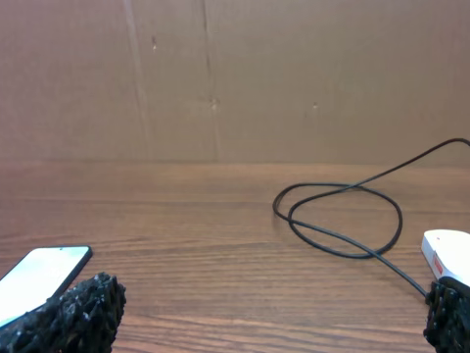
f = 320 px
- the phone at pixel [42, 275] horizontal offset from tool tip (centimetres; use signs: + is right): -26.6
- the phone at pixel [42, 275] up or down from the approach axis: down
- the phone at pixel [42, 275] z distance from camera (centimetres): 35.0
